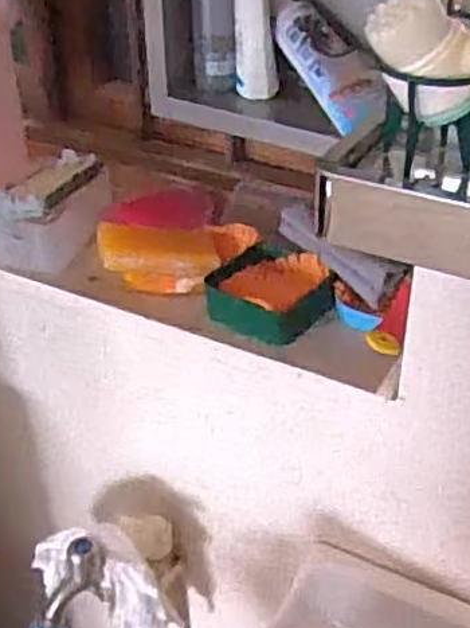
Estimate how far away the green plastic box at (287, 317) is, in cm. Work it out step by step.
Edge pixels: (203, 292), (333, 292)
Physical size ≈ 10.0 cm
Apparent size = 333 − 203 = 130 px
Focal length ≈ 810 px
Distance = focal length × physical size ÷ apparent size = 810 × 10.0 ÷ 130 = 62.3 cm
